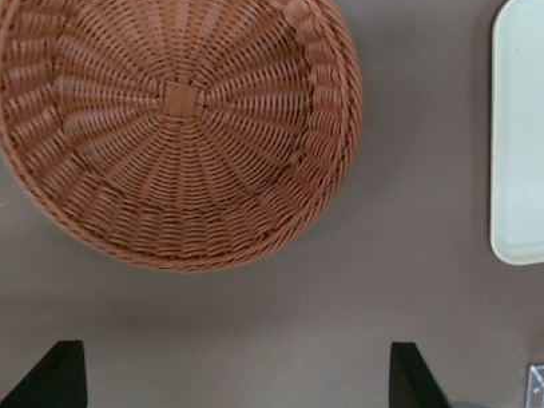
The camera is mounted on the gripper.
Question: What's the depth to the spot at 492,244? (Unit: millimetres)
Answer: 510 millimetres

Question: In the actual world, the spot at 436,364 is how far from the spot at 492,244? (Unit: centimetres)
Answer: 16.6 centimetres

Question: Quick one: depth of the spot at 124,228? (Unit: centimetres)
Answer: 46.9 centimetres

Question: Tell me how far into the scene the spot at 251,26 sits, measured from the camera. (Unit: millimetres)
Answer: 412 millimetres

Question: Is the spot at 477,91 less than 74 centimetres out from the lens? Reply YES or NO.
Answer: YES

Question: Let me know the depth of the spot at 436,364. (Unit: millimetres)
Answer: 591 millimetres

